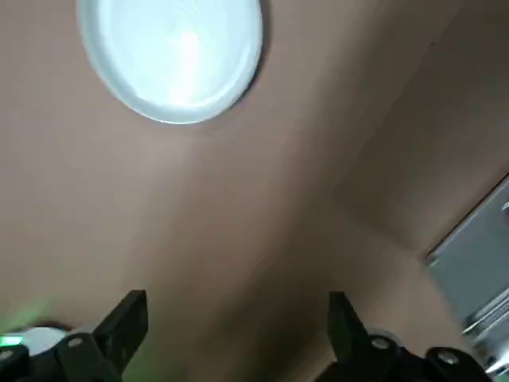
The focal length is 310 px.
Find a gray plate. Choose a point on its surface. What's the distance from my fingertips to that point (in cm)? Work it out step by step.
Where the fingertips would meet: at (239, 295), depth ≈ 15.6 cm
Gray plate: at (172, 56), depth ≈ 32.6 cm
Forward = object depth − fingertip depth = 32.6 − 15.6 = 17.0 cm
Right of the fingertips ≈ -8.1 cm
Down from the fingertips ≈ -19.8 cm
Total distance = √(forward² + right² + down²) = √(17.0² + (-8.1)² + (-19.8)²) = 27.3 cm
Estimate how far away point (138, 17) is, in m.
0.313
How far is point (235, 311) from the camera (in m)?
0.482
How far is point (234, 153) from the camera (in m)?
0.369
